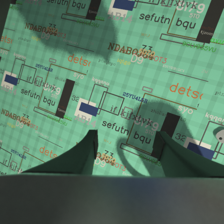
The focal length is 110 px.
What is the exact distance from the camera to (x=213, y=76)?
0.159 meters

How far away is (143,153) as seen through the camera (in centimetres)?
18.0

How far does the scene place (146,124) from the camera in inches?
7.04

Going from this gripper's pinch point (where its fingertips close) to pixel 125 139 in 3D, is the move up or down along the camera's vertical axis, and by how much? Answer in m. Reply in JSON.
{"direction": "down", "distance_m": 0.025}

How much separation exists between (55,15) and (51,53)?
75 millimetres

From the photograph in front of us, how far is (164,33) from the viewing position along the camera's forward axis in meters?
0.173

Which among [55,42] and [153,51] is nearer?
[153,51]

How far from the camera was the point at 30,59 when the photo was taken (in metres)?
0.225

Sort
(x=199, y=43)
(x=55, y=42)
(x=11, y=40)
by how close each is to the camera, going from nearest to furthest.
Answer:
(x=199, y=43) → (x=55, y=42) → (x=11, y=40)

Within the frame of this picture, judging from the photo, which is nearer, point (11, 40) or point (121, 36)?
point (121, 36)

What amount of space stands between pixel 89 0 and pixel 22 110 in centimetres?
25.6

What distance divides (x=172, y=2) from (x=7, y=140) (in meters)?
0.411

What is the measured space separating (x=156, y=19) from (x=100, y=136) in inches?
8.66

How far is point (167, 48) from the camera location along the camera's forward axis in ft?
0.564

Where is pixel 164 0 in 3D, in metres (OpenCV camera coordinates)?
(0.086, -0.179, 0.173)

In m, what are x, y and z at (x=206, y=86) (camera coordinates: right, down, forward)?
(0.142, -0.039, 0.161)

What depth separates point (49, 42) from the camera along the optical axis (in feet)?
0.706

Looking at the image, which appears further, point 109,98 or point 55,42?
point 55,42

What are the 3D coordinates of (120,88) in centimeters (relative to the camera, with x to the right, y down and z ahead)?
(1.4, -4.1, 18.7)

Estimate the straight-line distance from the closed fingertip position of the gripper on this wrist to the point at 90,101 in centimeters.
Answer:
12.7

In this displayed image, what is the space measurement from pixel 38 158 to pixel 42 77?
0.550 ft

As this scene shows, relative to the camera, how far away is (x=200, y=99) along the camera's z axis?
16.3cm

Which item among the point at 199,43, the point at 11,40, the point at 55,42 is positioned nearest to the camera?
the point at 199,43

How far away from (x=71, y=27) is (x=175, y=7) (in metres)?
0.183

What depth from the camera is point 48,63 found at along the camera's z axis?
21.6cm

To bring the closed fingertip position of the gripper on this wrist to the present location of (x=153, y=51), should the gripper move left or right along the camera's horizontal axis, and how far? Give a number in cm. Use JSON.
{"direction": "right", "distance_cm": 5.7}

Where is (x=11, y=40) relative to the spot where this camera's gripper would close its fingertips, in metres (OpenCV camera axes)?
(-0.232, -0.178, 0.145)
